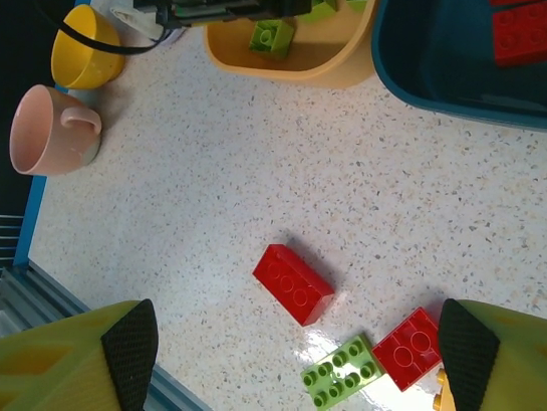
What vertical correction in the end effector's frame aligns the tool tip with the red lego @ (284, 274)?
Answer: Down by 14.1 centimetres.
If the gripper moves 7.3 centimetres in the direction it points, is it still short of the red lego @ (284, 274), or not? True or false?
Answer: True.
